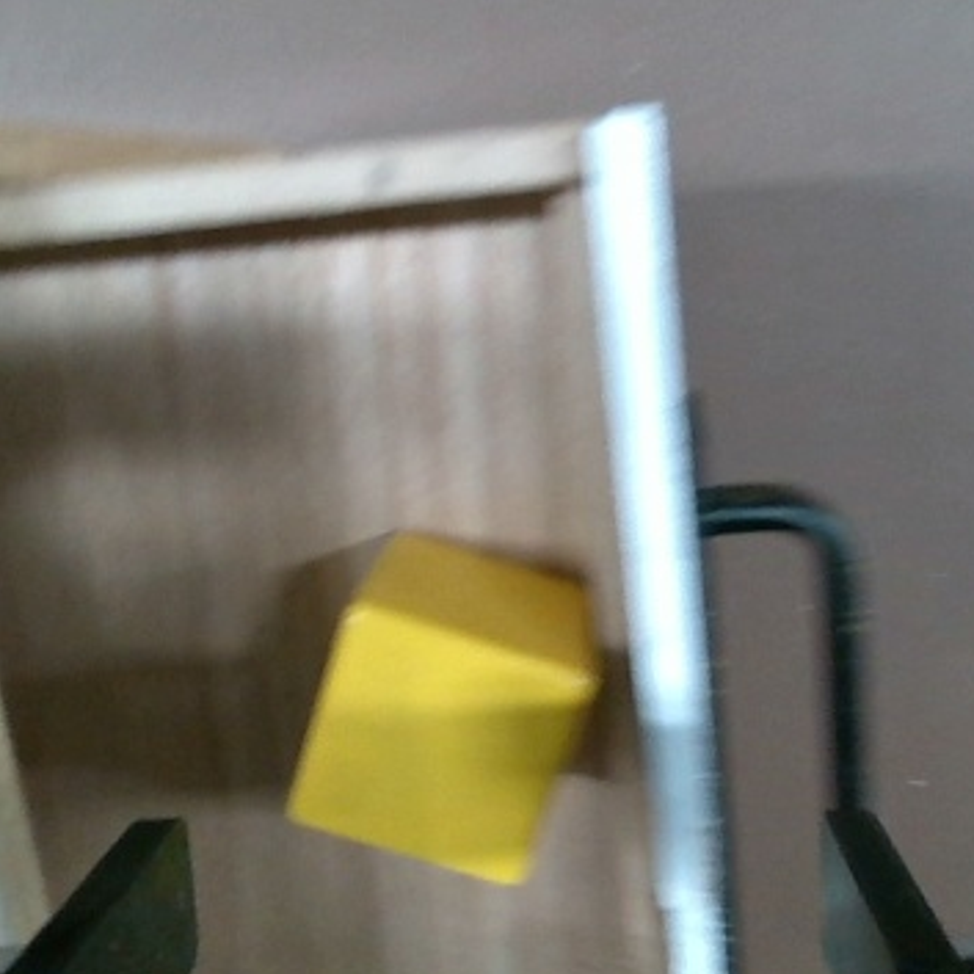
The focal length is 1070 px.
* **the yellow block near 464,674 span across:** 4 centimetres
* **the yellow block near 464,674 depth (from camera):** 18 centimetres
